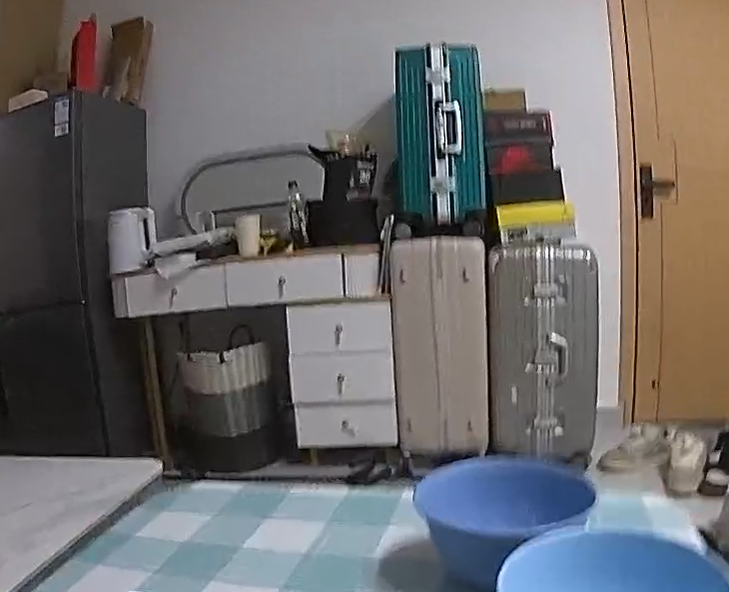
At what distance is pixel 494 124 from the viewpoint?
6.674ft

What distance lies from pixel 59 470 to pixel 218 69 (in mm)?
1889

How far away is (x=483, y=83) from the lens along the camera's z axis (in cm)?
231.9

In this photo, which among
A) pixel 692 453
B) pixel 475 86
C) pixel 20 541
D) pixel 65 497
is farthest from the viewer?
pixel 475 86

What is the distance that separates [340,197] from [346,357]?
0.529 m

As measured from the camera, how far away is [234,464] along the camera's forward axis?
2082 mm

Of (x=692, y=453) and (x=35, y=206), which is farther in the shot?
(x=35, y=206)

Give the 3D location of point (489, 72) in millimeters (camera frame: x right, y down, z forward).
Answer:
(470, -913, 2312)

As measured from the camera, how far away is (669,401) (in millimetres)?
2300

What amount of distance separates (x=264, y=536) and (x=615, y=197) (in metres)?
2.077

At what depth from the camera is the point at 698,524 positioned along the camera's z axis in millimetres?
1406

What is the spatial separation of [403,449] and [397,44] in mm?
1591

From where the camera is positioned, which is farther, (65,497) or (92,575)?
(65,497)

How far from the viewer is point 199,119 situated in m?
2.520

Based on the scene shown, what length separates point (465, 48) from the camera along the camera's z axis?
1899 mm

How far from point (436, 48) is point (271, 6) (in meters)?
0.932

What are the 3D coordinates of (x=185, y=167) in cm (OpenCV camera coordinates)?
(-76.9, -57.8, 254.2)

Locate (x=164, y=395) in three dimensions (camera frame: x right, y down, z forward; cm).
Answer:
(-81.1, 37.3, 236.1)

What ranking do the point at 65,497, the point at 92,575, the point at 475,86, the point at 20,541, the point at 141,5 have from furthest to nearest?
the point at 141,5, the point at 475,86, the point at 65,497, the point at 20,541, the point at 92,575

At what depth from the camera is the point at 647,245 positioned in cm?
226.7

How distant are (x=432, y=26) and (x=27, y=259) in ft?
5.934

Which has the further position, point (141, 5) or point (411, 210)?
point (141, 5)

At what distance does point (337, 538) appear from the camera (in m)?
0.635
